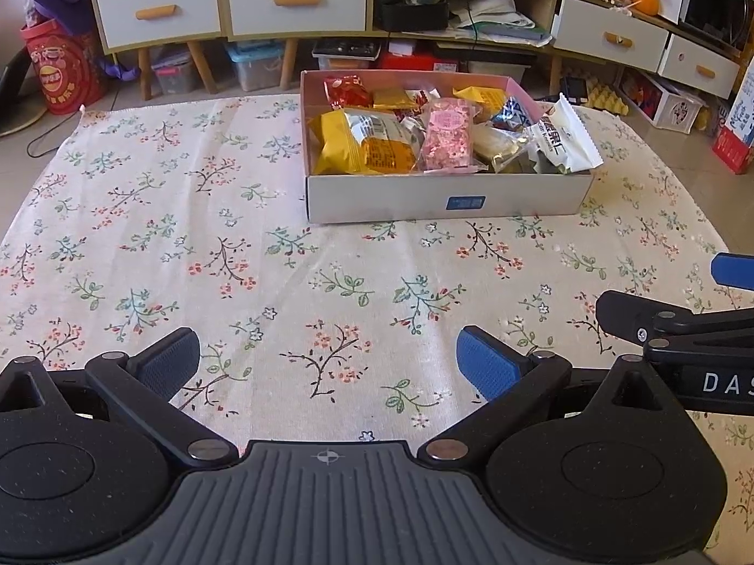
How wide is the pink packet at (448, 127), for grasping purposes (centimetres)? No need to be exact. about 4 cm
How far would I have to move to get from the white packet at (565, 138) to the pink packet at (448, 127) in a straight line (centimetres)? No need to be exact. about 10 cm
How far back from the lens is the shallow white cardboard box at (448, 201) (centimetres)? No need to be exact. about 31 cm
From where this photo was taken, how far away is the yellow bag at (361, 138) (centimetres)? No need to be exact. about 31 cm
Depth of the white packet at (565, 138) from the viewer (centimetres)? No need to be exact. about 29 cm
